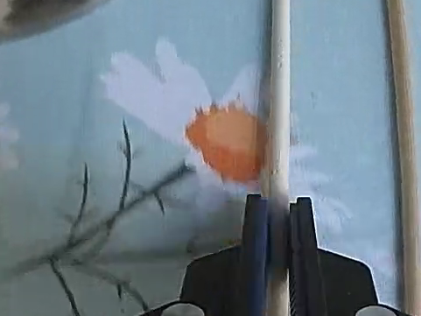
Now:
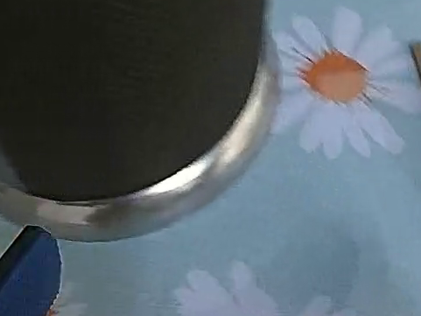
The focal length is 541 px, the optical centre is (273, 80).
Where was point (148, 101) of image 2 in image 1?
out of view
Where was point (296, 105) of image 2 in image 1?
out of view
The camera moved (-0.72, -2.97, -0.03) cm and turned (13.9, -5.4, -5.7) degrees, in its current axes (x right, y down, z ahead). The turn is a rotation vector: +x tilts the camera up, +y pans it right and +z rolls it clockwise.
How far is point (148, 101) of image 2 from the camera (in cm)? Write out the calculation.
In image 1: out of view, so can't triangulate
Depth ~ 12.0 cm
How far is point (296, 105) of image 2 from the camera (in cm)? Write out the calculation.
In image 1: out of view, so can't triangulate
Depth ~ 18.2 cm
